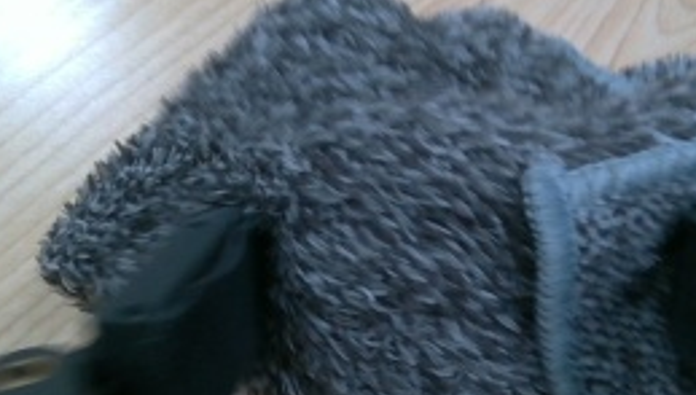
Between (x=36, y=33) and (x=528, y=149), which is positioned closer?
(x=528, y=149)

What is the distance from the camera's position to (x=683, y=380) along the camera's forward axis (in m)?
0.08

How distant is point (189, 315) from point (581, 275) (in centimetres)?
5.5

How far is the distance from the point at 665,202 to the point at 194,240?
69 mm

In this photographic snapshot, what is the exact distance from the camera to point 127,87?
163mm

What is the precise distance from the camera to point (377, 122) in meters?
0.09

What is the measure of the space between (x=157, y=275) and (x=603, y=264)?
2.47 inches

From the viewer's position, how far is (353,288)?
9.0 centimetres

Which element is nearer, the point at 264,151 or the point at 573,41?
the point at 264,151

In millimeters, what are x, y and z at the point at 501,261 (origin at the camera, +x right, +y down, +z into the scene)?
(23, 10, 87)

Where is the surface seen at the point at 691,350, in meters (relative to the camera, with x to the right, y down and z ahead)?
(0.051, 0.023, 0.080)

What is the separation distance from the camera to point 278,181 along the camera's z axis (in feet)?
0.31

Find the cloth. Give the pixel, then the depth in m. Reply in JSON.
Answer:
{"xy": [428, 299], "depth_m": 0.088}

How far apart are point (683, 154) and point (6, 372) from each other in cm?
9.2

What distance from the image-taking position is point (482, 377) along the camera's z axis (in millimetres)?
86

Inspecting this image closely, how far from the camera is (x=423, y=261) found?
0.09 metres

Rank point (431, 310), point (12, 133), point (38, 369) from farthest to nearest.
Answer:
point (12, 133)
point (431, 310)
point (38, 369)

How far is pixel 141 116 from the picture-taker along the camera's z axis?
0.16 m
